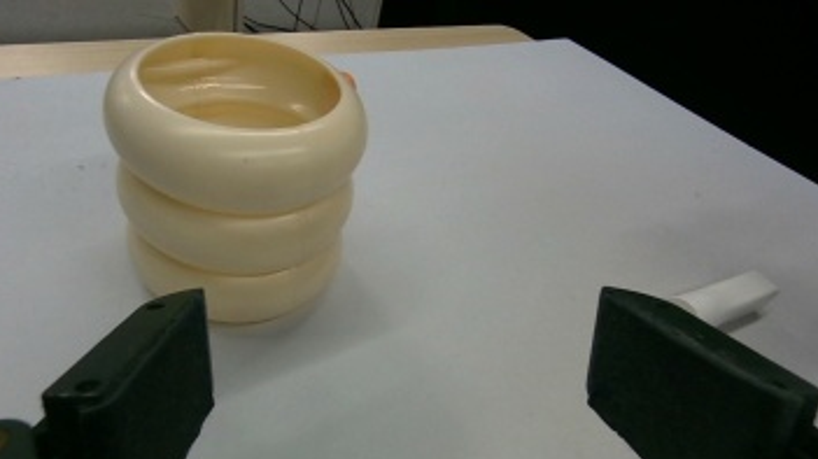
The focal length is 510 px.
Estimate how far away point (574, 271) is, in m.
0.324
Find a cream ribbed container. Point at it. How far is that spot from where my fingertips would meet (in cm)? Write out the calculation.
Where the fingertips would meet: pixel (404, 313), depth ≈ 11.4 cm
Cream ribbed container: pixel (236, 147), depth ≈ 18.0 cm
Ahead = object depth - fingertip depth = 18.0 - 11.4 = 6.6 cm
Right of the fingertips ≈ -5.4 cm
Down from the fingertips ≈ -5.5 cm
Straight-line distance = √(ahead² + right² + down²) = √(6.6² + (-5.4)² + (-5.5)²) = 10.1 cm
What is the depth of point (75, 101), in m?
0.341
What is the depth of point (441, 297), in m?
0.283
